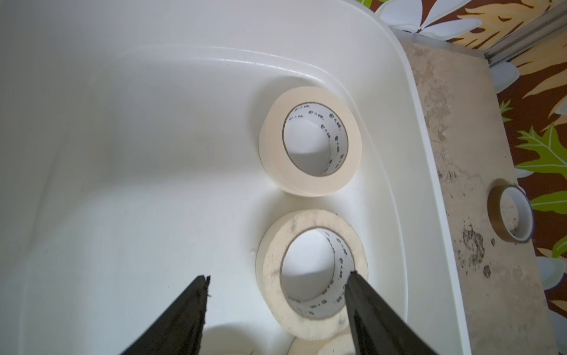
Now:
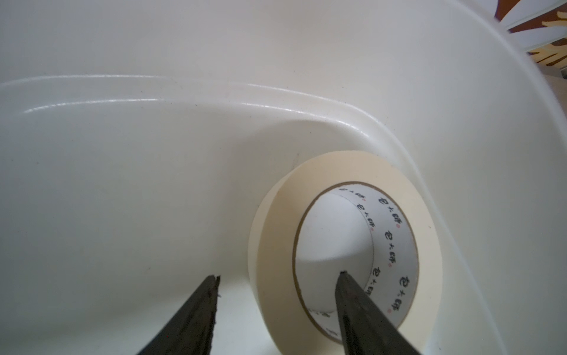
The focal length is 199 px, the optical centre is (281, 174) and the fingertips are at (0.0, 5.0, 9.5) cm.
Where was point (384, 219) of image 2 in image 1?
[333, 128]
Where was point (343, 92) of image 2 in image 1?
[310, 57]
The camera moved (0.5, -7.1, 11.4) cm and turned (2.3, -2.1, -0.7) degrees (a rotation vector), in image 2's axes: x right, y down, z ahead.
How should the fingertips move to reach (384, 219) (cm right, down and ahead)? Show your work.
Same point in image 1: (333, 128)
Lens distortion: small, but non-square pixels can throw off triangulation
Depth ≈ 13.8 cm
Right of the camera ≈ 7.1 cm
Down from the camera ≈ 2.9 cm
From the fingertips = (right, down, depth) - fingertips = (7.1, 2.9, 13.8) - (0.0, 5.0, 9.5) = (7.1, -2.1, 4.3) cm
Between the fingers? no
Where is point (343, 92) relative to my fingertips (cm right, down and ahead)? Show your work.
Same point in image 1: (310, 57)
Lens distortion: small, but non-square pixels can throw off triangulation
Depth ≈ 13.3 cm
Right of the camera ≈ 4.2 cm
Down from the camera ≈ -5.1 cm
From the fingertips = (right, down, depth) - fingertips = (4.2, -5.1, 13.3) - (0.0, 5.0, 9.5) = (4.2, -10.1, 3.8) cm
Between the fingers? no
